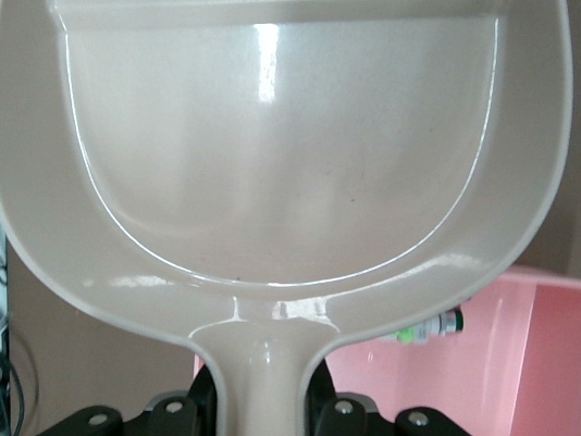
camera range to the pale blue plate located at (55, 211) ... Not in this picture
